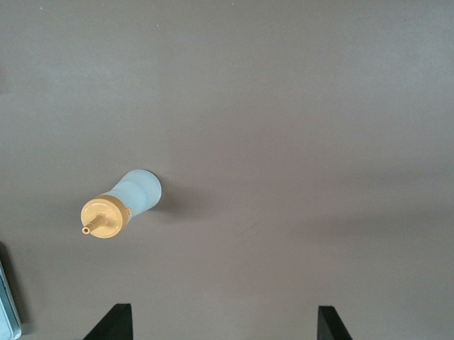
the bottle sideways correction (centimeters): left 15
